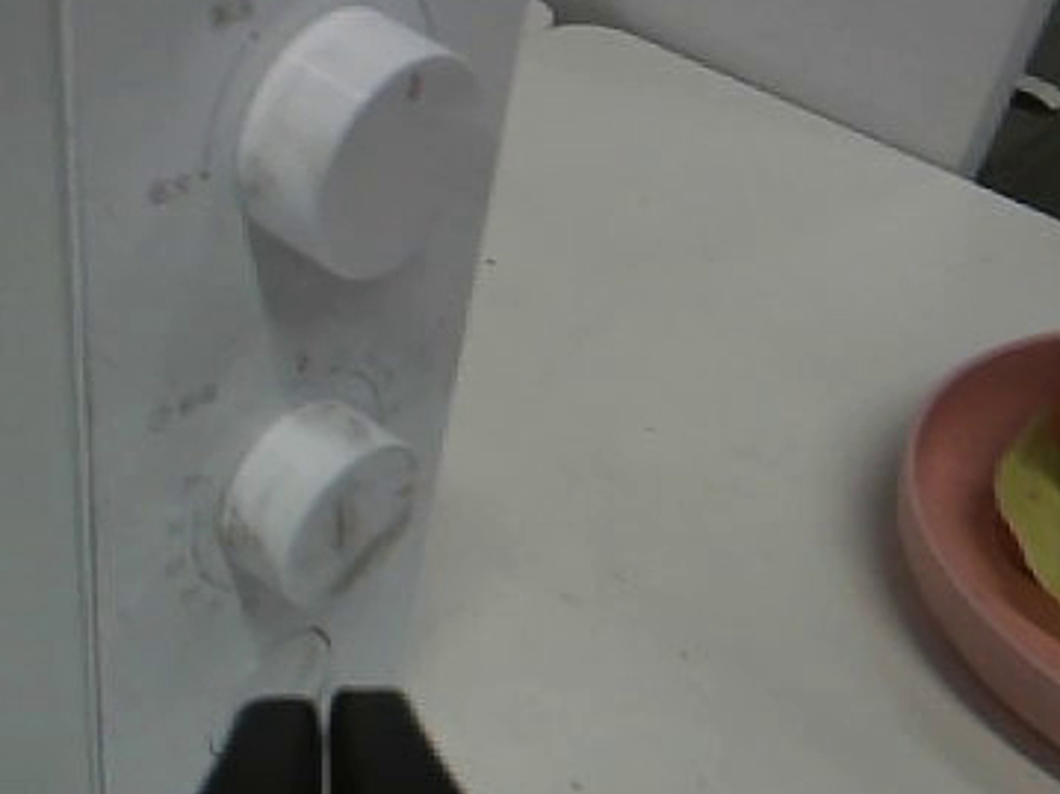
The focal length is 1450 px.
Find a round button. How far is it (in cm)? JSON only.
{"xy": [352, 137], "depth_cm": 22.8}
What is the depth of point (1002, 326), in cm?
62.6
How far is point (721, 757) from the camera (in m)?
0.43
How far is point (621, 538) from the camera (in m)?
0.50
